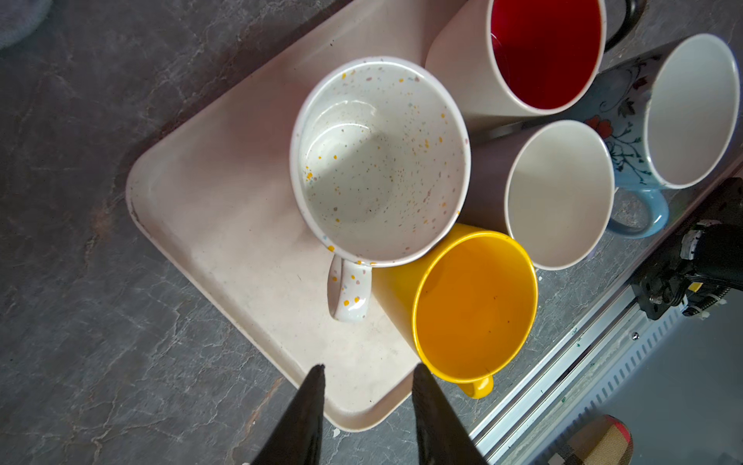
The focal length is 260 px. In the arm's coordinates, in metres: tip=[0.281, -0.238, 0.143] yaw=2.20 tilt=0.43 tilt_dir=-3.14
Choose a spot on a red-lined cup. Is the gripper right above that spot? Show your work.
Red-lined cup: at (538, 52)
Spot straight below the gripper: (347, 323)
Error right in the picture ≈ 0.150 m
Error up in the picture ≈ 0.158 m
Picture right, in the arm's axes = (cos(yaw), sin(yaw)) = (cos(2.20), sin(2.20)) = (-0.589, 0.808)
Picture up, in the arm's axes = (-sin(yaw), cos(yaw)) = (-0.808, -0.589)
Move = error right * picture right + error up * picture up = 0.150 * (-0.589, 0.808) + 0.158 * (-0.808, -0.589) = (-0.216, 0.028) m
Target = tip + move = (0.281, -0.238) + (-0.216, 0.028) = (0.065, -0.210) m
Length of the move = sqrt((-0.216)^2 + 0.028^2) = 0.218 m
Lined up (within 0.02 m)? 0.218 >= 0.02, so no
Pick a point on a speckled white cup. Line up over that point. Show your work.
Speckled white cup: at (380, 142)
Spot straight below the gripper: (347, 323)
Error right in the picture ≈ 0.038 m
Error up in the picture ≈ 0.098 m
Picture right, in the arm's axes = (cos(yaw), sin(yaw)) = (cos(2.20), sin(2.20)) = (-0.589, 0.808)
Picture up, in the arm's axes = (-sin(yaw), cos(yaw)) = (-0.808, -0.589)
Move = error right * picture right + error up * picture up = 0.038 * (-0.589, 0.808) + 0.098 * (-0.808, -0.589) = (-0.102, -0.027) m
Target = tip + move = (0.281, -0.238) + (-0.102, -0.027) = (0.179, -0.265) m
Length of the move = sqrt((-0.102)^2 + (-0.027)^2) = 0.106 m
Lined up to begin with (within 0.02 m)? 0.106 >= 0.02, so no
